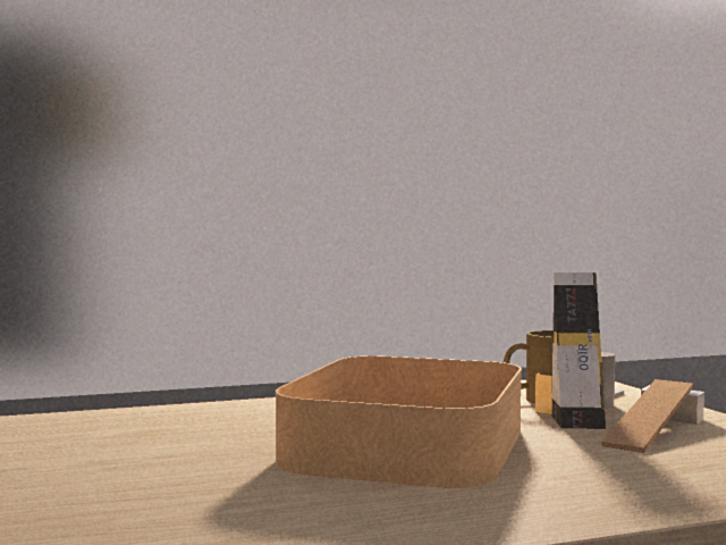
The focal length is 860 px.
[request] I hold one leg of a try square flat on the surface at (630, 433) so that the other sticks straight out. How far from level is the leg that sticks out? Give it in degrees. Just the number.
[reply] 78
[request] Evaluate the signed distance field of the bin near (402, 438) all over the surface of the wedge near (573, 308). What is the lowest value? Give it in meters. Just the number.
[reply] 0.057
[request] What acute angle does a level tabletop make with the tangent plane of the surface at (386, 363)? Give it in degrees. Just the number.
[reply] 90
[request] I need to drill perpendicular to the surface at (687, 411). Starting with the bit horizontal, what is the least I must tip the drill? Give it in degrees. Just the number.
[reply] 0
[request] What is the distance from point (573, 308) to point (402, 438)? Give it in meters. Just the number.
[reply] 0.409
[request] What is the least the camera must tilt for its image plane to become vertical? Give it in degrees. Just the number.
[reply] 3
